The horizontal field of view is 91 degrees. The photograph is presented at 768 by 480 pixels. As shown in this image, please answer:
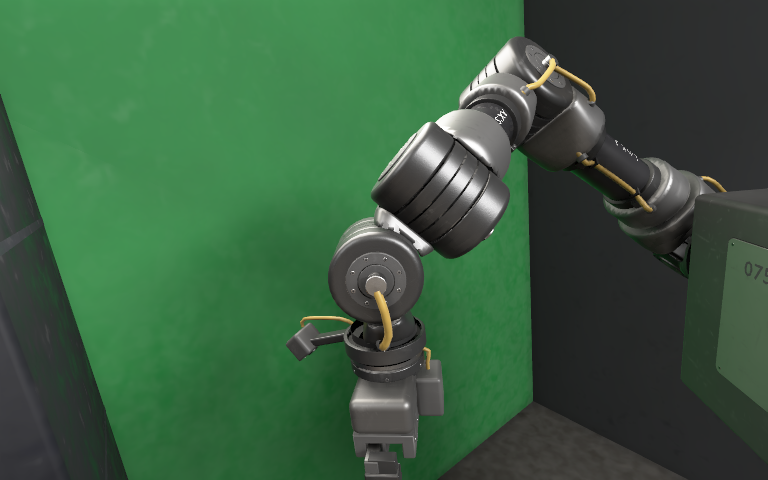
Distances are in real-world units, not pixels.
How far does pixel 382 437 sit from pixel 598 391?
1.53 metres

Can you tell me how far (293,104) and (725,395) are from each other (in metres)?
0.92

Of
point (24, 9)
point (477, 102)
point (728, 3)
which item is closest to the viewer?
point (477, 102)

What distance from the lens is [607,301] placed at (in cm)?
136.6

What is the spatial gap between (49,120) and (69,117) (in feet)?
0.09

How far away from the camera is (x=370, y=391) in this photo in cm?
28.9

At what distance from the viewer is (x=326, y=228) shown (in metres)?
0.99

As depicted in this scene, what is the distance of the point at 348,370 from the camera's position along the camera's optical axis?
109.5 centimetres

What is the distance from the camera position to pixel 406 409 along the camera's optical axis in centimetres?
27.2

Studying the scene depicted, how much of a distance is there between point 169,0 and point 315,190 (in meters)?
0.48

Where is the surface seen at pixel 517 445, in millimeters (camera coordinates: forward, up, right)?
(1509, -823, 535)

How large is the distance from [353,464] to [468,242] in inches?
44.31

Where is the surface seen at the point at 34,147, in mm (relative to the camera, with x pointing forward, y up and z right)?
(642, 158, -596)

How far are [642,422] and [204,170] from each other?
5.406 ft

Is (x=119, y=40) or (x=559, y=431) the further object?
(x=559, y=431)

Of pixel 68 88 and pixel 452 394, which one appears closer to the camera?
pixel 68 88

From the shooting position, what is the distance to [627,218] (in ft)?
1.71

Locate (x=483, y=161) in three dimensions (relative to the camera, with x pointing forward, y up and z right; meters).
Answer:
(0.282, 0.059, 0.075)

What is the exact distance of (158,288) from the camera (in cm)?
77.9

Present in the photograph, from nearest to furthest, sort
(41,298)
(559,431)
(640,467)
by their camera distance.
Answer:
1. (41,298)
2. (640,467)
3. (559,431)

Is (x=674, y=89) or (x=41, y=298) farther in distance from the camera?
(x=674, y=89)

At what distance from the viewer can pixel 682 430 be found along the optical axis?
1265 millimetres

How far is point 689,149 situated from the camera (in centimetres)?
107.9
